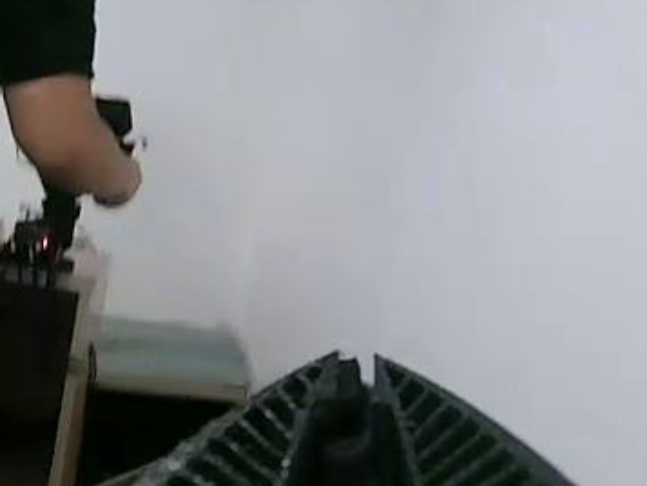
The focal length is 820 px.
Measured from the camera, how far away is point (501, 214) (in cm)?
97.4

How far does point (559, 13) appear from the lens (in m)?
0.910

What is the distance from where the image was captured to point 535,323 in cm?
88.1

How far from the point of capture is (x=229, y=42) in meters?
1.855

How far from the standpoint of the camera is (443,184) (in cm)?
111.4

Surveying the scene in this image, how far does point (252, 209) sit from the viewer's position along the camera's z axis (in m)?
1.893

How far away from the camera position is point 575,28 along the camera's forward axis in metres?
0.876

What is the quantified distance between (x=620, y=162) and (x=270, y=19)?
122.1cm

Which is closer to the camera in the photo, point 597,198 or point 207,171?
point 597,198

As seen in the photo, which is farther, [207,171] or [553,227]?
[207,171]

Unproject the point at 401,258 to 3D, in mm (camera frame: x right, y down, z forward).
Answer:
(114, 23, 1202)

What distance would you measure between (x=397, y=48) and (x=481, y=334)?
0.535 m

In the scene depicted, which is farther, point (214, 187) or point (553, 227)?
point (214, 187)

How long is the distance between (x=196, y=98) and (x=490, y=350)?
1.114 metres

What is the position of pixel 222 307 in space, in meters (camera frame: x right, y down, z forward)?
(-0.230, 0.147, 1.920)

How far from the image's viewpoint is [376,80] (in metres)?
1.362

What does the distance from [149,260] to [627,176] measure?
132.1 cm

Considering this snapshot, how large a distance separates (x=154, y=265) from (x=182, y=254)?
6.4 cm

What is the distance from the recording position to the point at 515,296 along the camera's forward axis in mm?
924

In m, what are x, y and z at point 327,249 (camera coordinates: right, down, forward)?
(0.007, 0.011, 1.472)

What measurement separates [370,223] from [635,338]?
2.064 ft
